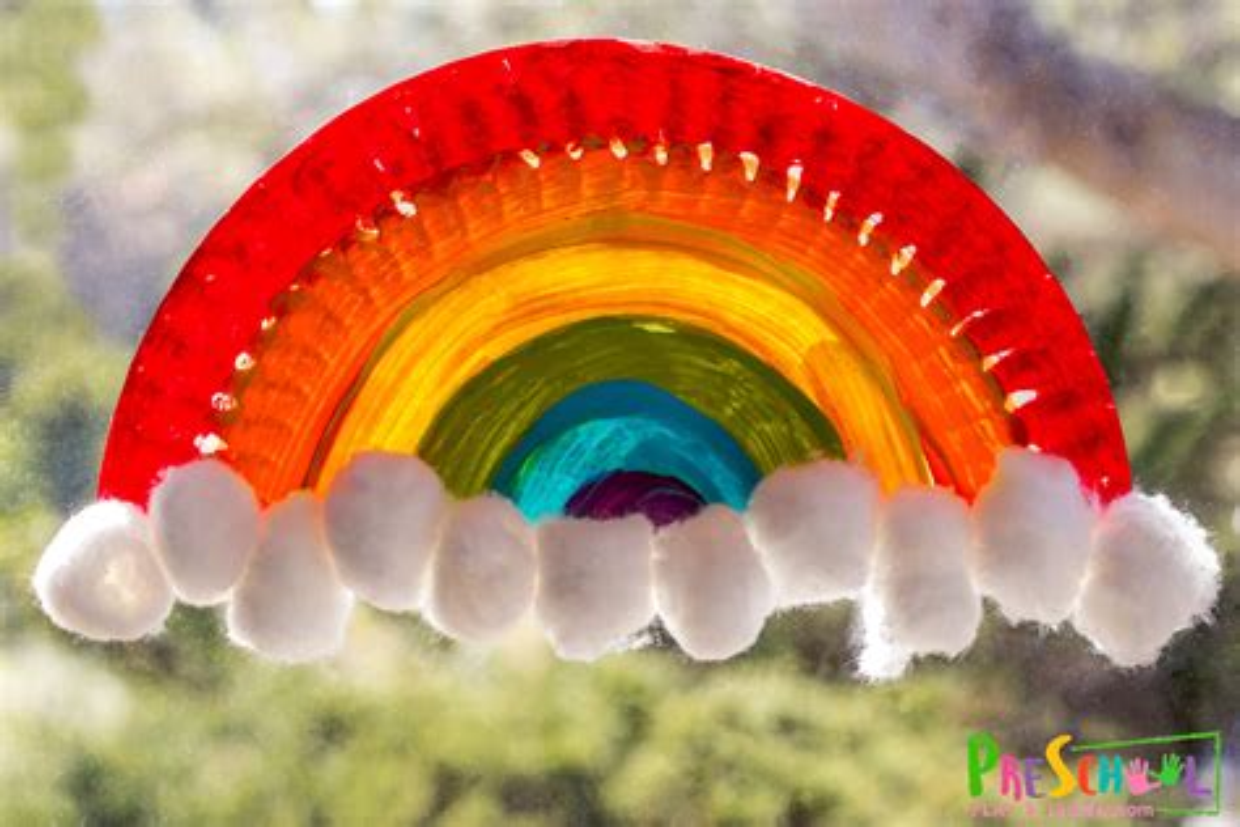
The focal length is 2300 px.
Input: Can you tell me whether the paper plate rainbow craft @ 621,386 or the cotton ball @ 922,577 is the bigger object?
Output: Judging true size, the larger of the paper plate rainbow craft @ 621,386 and the cotton ball @ 922,577 is the paper plate rainbow craft.
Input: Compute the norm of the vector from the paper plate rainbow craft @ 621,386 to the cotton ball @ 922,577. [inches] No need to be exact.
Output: The Euclidean distance from the paper plate rainbow craft @ 621,386 to the cotton ball @ 922,577 measures 4 in.
